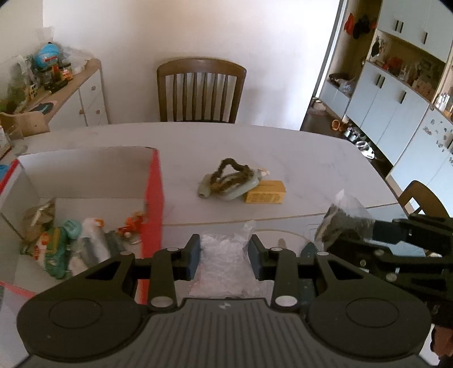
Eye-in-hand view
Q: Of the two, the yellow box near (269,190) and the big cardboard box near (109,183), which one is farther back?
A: yellow box
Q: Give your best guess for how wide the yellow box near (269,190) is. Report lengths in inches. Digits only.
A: 1.6
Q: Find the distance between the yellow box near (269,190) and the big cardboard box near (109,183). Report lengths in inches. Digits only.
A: 10.7
